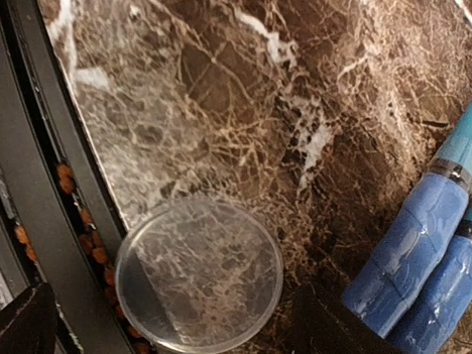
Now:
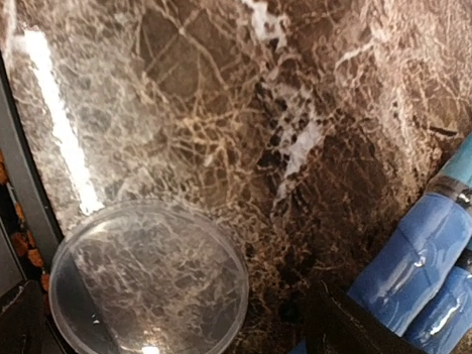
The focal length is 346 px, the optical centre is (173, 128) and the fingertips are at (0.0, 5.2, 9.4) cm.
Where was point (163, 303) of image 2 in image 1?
[212, 284]
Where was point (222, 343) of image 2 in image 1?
[263, 318]
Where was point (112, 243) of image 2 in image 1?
[168, 235]
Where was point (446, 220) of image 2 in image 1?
[442, 194]
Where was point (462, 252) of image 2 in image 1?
[461, 221]
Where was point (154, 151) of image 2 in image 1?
[199, 157]
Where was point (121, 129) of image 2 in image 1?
[171, 140]
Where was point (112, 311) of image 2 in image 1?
[169, 295]
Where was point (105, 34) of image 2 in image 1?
[153, 66]
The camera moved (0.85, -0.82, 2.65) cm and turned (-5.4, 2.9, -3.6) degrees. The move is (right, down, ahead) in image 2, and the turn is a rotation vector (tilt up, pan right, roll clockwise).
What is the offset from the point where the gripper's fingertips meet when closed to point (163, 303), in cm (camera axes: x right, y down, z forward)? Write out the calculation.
Same point in image 1: (212, 284)
Lens distortion: noticeable, but triangulation still works here
With the camera's turn undone = (212, 284) rotated by (5.4, -2.9, 3.6) degrees = (185, 247)
Disparity in y = 247 - 303 = -56 px
Pixels from centre = 247 - 128 = 119 px
Depth = (focal length * move down - pixels from centre * move ahead) / disparity = (346 * (-0.82) - 119 * 2.65) / (-56) = (-283.72 - 315.35) / (-56) = -599.07 / (-56) = 10.7 cm
Right of the camera: about -0.3 cm
Down from the camera: about 5.9 cm
From the fingertips = (right, down, depth) - fingertips = (-0.3, 5.9, 10.7) - (0.0, 5.2, 9.4) = (-0.3, 0.7, 1.3) cm
Would the fingertips close on that exact spot? maybe
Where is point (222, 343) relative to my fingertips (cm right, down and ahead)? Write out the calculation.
Same point in image 1: (263, 318)
Lens distortion: noticeable, but triangulation still works here
With the camera's turn undone = (263, 318) rotated by (5.4, -2.9, 3.6) degrees = (231, 280)
Disparity in y = 280 - 343 = -63 px
Pixels from centre = 280 - 128 = 152 px
Depth = (focal length * move down - pixels from centre * move ahead) / disparity = (346 * (-0.82) - 152 * 2.65) / (-63) = (-283.72 - 402.8) / (-63) = -686.52 / (-63) = 10.9 cm
Right of the camera: about 1.8 cm
Down from the camera: about 7.8 cm
From the fingertips = (right, down, depth) - fingertips = (1.8, 7.8, 10.9) - (0.0, 5.2, 9.4) = (1.8, 2.6, 1.5) cm
Would the fingertips close on that exact spot? no
